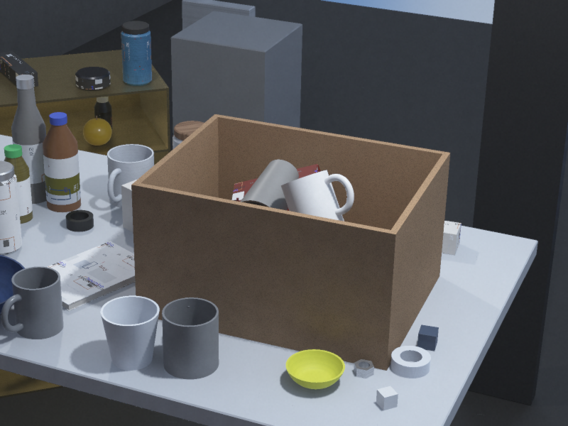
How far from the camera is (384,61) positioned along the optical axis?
573.3 cm

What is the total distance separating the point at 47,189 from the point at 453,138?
294.8 centimetres

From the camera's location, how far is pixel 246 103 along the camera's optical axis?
4.427m

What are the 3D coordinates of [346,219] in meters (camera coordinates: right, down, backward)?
(0.103, 0.011, -2.030)

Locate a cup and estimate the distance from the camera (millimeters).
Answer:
(130, 331), 1717 millimeters

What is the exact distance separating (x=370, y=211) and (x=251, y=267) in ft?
1.000

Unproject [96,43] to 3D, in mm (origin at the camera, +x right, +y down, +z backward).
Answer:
(-894, -806, -5882)

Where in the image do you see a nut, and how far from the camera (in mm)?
(363, 368), 1749 mm

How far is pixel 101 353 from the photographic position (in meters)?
1.797

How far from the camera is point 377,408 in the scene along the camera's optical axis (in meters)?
1.687

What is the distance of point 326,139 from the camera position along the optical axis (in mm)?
1982

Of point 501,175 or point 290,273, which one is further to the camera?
point 501,175

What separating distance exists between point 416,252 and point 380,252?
14.0 cm

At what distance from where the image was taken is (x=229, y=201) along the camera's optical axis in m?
1.753

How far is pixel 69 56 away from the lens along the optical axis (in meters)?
3.248

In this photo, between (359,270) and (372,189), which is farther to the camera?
(372,189)

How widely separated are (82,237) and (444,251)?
0.618 m

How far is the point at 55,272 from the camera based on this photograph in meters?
1.838

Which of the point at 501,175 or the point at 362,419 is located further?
the point at 501,175
